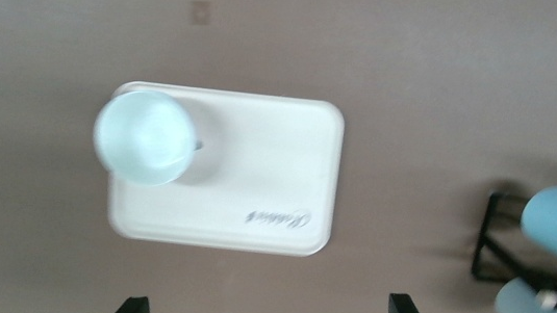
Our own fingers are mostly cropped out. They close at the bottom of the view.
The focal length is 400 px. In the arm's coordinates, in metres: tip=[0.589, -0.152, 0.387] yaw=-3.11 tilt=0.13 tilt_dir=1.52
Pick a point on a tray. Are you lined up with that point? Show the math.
Tray: pixel (262, 177)
Where the gripper would land: (291, 133)
Offset right in the image ≈ -0.042 m
Offset up in the image ≈ -0.061 m
Image right, in the arm's axes = (cos(yaw), sin(yaw)) = (cos(-3.11), sin(-3.11)) = (-1.000, -0.032)
Image up, in the arm's axes = (-sin(yaw), cos(yaw)) = (0.032, -1.000)
Move = offset right × image right + offset up × image up = -0.042 × (-1.000, -0.032) + (-0.061) × (0.032, -1.000) = (0.040, 0.062) m
Target = tip + move = (0.589, -0.152) + (0.040, 0.062) = (0.629, -0.090) m
Length of the move = √(0.040² + 0.062²) = 0.074 m
Lined up (within 0.02 m)? 0.074 ≥ 0.02, so no
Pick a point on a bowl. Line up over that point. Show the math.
Bowl: pixel (145, 138)
Where the gripper would land: (291, 133)
Offset right in the image ≈ -0.194 m
Offset up in the image ≈ -0.001 m
Image right, in the arm's axes = (cos(yaw), sin(yaw)) = (cos(-3.11), sin(-3.11)) = (-1.000, -0.032)
Image up, in the arm's axes = (-sin(yaw), cos(yaw)) = (0.032, -1.000)
Move = offset right × image right + offset up × image up = -0.194 × (-1.000, -0.032) + (-0.001) × (0.032, -1.000) = (0.194, 0.007) m
Target = tip + move = (0.589, -0.152) + (0.194, 0.007) = (0.783, -0.145) m
Length of the move = √(0.194² + 0.007²) = 0.194 m
Lined up to begin with (within 0.02 m)? 0.194 ≥ 0.02, so no
